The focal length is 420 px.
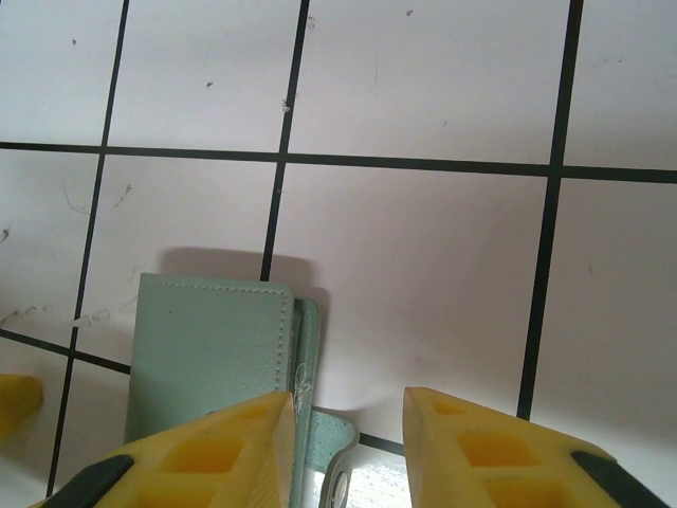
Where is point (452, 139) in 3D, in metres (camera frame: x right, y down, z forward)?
(0.040, -0.042, 0.146)

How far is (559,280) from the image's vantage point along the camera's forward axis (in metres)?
0.13

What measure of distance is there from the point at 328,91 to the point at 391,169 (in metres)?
0.04

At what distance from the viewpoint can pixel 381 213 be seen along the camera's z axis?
0.15m

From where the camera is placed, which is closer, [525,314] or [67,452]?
[525,314]

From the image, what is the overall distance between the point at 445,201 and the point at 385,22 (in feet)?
0.24

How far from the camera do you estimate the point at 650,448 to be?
0.395 ft

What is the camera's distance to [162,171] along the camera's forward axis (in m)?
0.19

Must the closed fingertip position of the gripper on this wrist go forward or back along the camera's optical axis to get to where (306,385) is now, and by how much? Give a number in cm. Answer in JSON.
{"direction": "forward", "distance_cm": 5.8}

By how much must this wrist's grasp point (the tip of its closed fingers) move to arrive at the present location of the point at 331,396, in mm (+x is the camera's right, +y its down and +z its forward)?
(-4, 17, 61)

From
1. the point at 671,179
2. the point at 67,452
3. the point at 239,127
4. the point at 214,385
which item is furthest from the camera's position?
the point at 67,452

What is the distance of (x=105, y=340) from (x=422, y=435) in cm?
17.4

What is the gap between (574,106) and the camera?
0.437 ft

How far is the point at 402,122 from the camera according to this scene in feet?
0.50

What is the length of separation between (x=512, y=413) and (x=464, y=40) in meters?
0.13

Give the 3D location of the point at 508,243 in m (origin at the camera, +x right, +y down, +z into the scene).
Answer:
(0.056, -0.005, 0.137)

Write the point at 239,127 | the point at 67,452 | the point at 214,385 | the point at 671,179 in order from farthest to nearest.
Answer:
the point at 67,452
the point at 239,127
the point at 214,385
the point at 671,179

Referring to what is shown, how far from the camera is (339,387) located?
0.504 ft

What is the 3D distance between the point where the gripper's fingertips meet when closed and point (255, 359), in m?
0.06

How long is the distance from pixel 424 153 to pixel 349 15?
65 mm

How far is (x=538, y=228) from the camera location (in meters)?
0.14

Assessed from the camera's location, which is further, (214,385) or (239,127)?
(239,127)

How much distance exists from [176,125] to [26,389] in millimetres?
147

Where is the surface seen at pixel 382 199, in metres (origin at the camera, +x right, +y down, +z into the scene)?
(0.016, -0.022, 0.153)

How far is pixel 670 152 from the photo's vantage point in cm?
12.4

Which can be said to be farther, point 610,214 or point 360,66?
point 360,66

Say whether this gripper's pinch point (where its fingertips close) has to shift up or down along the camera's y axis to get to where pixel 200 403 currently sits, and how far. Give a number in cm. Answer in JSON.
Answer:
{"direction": "down", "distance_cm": 1.8}
